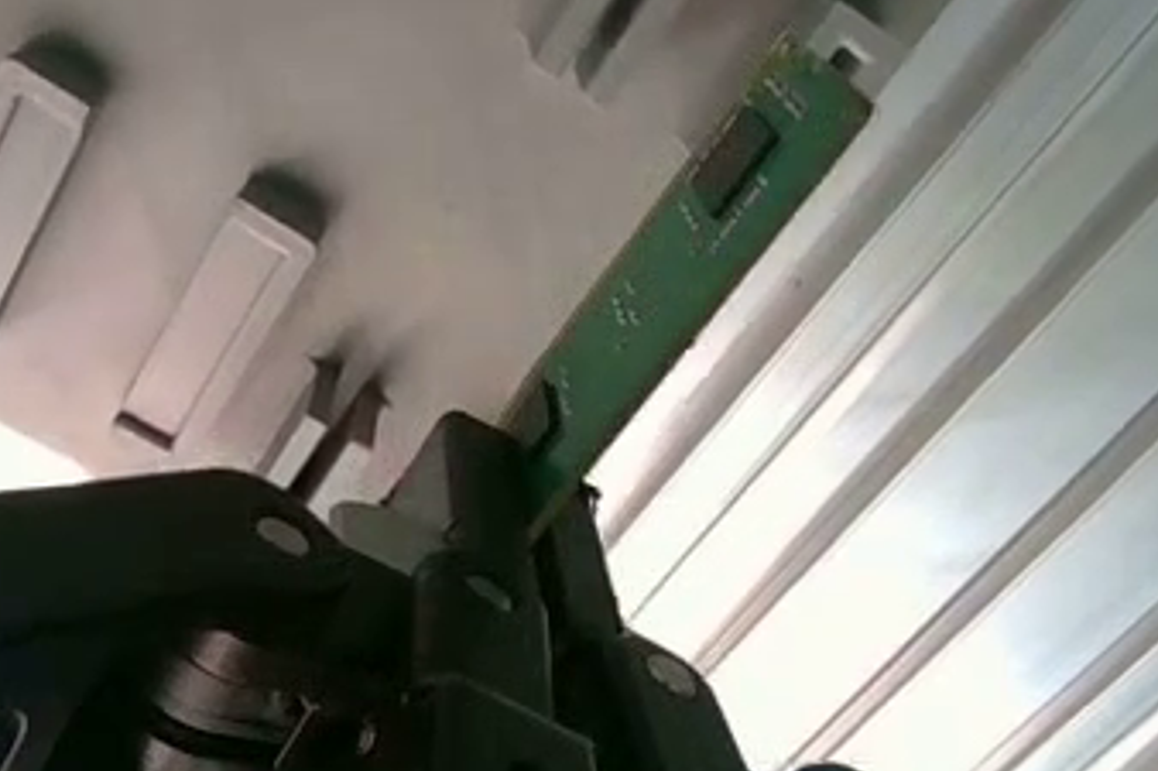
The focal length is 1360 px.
The overall length of the green strip works out to 5 cm.
